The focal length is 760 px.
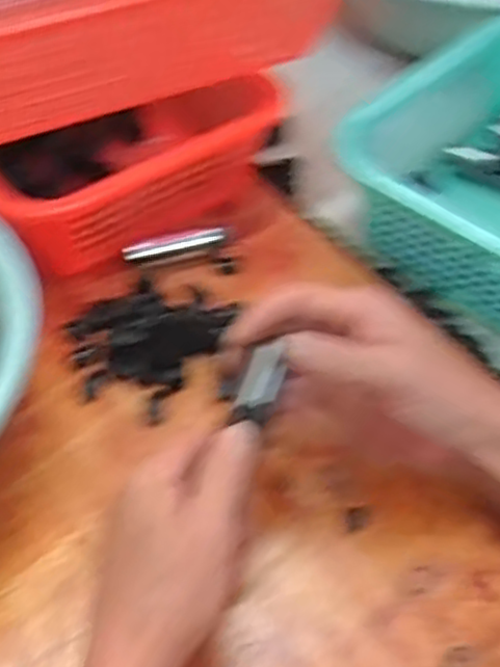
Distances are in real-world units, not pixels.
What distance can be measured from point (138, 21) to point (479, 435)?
38.5 centimetres

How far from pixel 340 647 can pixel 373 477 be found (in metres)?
0.107

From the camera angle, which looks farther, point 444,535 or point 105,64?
point 105,64

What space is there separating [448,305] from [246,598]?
0.278 meters

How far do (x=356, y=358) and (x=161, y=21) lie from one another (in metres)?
0.328

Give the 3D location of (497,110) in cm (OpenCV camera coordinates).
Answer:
(22.2, -20.3, 70.8)

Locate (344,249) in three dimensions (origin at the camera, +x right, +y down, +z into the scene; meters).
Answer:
(0.075, -0.068, 0.621)

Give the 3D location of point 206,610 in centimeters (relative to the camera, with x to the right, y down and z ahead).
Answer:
(-2.1, 12.5, 35.0)

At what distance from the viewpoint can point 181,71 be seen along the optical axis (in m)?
0.593

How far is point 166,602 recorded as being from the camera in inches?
13.63

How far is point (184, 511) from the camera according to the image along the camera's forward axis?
0.364 meters

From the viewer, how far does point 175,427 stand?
0.489 meters

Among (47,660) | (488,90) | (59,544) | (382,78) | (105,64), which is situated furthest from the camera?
(382,78)

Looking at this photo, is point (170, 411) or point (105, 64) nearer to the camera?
point (170, 411)

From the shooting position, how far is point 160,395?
0.504 meters

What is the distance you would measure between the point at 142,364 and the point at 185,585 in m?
0.192

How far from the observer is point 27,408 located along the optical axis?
0.505 m

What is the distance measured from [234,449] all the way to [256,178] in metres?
0.344

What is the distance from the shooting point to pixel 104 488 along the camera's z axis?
46.1cm

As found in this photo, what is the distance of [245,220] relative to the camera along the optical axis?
2.032 ft

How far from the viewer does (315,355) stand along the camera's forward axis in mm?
406

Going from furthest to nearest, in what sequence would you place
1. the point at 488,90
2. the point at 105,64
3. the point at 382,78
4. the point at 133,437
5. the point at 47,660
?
the point at 382,78
the point at 488,90
the point at 105,64
the point at 133,437
the point at 47,660

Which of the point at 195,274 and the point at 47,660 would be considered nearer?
the point at 47,660
